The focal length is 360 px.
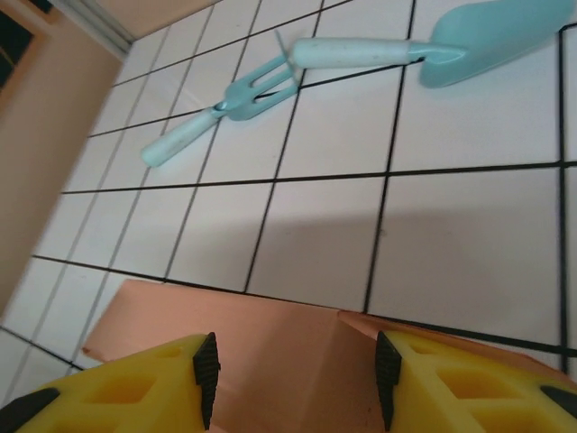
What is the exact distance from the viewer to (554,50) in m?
0.224

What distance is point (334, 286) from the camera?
24.2cm

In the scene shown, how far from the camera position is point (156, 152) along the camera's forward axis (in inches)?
15.71

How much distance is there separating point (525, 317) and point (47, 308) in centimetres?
48.7

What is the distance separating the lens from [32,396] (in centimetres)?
6.2

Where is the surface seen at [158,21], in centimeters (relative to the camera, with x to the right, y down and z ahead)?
(-22.6, -34.5, 61.3)

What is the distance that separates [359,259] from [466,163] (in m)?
0.092

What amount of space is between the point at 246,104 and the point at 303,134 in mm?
88

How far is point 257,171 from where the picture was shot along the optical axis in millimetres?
326

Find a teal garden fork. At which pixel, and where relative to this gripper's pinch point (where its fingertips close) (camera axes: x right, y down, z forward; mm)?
[224, 108], offset (-69, -152, 283)

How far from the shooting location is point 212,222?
1.086 feet

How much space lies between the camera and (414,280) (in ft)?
0.705

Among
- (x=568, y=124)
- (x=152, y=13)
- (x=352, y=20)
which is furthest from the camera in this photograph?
(x=152, y=13)

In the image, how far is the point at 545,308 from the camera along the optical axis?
17.5 centimetres

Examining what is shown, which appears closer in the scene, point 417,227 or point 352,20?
point 417,227

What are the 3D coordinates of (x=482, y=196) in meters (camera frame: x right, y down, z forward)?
(0.117, -0.014, 0.212)

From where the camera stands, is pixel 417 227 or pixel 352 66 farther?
pixel 352 66

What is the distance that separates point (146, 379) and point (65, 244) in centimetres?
47.9
